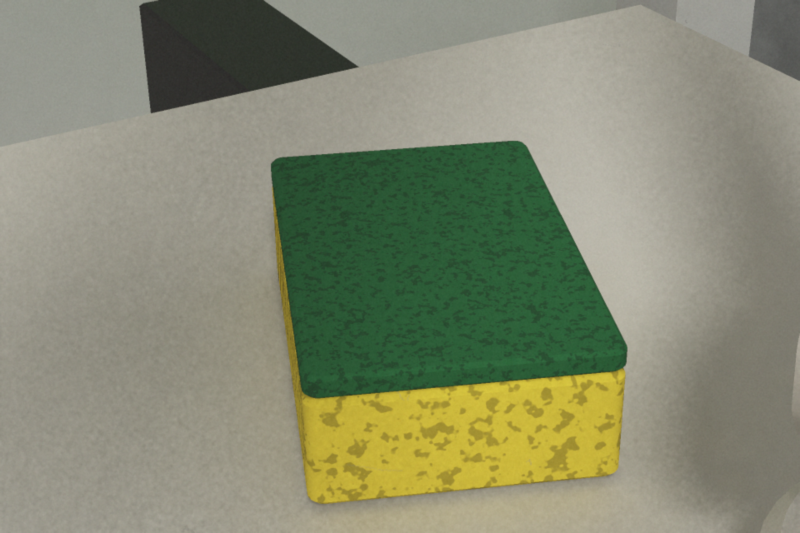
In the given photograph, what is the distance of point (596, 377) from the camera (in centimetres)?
33.2

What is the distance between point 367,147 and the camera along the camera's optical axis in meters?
0.508

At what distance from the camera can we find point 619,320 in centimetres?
40.8

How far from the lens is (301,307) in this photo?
0.346 meters

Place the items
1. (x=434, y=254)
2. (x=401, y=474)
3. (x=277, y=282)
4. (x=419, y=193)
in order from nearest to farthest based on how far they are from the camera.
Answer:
(x=401, y=474) → (x=434, y=254) → (x=419, y=193) → (x=277, y=282)

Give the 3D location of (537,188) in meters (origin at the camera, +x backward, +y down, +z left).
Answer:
(-0.398, -0.021, -0.038)

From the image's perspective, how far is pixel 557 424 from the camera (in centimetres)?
33.6

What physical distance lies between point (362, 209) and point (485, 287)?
0.169ft

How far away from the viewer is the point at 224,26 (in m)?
1.573

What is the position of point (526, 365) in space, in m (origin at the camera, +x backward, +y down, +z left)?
(-0.326, 0.022, -0.028)

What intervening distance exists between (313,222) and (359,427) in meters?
0.074

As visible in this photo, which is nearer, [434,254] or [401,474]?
[401,474]

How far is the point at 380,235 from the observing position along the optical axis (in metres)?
0.377

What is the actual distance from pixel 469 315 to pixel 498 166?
3.12 inches

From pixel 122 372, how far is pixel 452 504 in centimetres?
10.3

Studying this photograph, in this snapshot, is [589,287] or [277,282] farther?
[277,282]

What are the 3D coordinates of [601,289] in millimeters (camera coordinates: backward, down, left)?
(-423, 7, -58)

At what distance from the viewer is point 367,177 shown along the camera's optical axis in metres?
0.406

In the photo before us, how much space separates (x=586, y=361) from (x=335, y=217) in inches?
3.50

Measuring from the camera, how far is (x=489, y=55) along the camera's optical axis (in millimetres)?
581

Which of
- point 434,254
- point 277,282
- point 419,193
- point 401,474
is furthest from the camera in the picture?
point 277,282

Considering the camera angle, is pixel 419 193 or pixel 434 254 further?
pixel 419 193

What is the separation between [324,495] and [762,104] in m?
0.273
